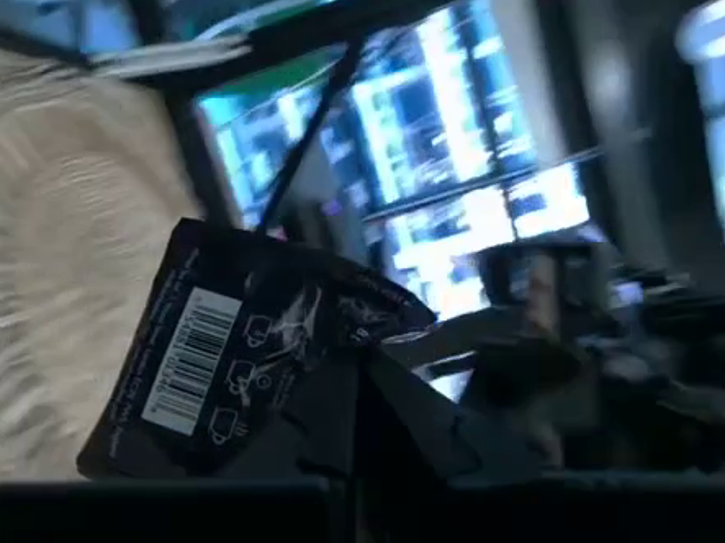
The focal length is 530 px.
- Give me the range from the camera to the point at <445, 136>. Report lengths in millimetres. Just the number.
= 3234
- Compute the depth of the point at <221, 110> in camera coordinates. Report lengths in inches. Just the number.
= 23.4
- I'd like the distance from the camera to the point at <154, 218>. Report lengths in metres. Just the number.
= 0.469
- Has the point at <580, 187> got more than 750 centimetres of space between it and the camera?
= no
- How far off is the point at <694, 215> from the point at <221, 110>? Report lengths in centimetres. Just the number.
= 339.5
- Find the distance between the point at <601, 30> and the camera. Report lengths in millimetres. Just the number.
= 3083
